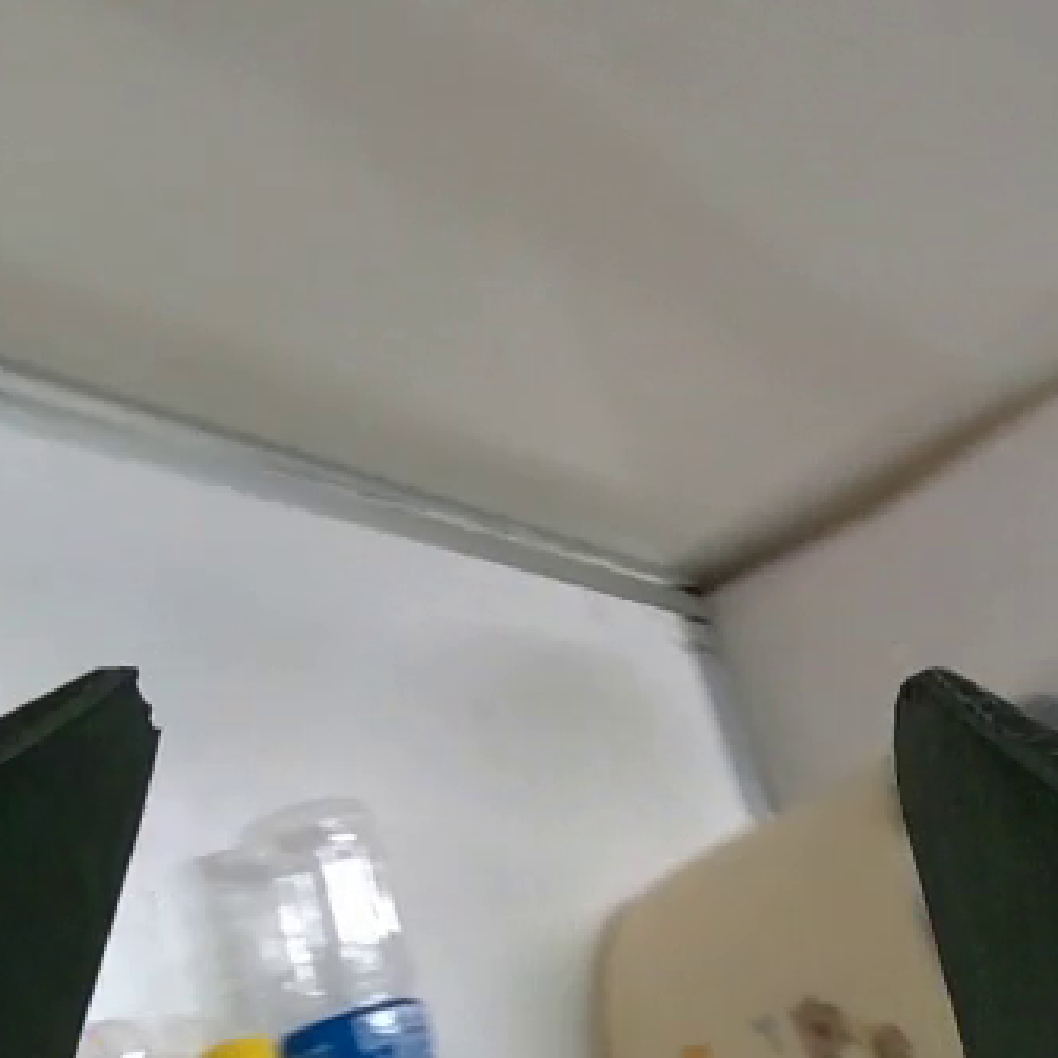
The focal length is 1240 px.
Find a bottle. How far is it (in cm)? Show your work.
Location: (352, 1021)
Edge pixels: (287, 1046), (426, 1018)
Apparent size = sqrt((426 - 287)**2 + (1046 - 1018)**2) = 142 px
Physical size ~ 6.0 cm
Depth = focal length * physical size / apparent size = 1240 * 6.0 / 142 = 52.4 cm
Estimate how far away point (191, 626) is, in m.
0.63
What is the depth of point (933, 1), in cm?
61.2
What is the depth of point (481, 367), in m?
0.76
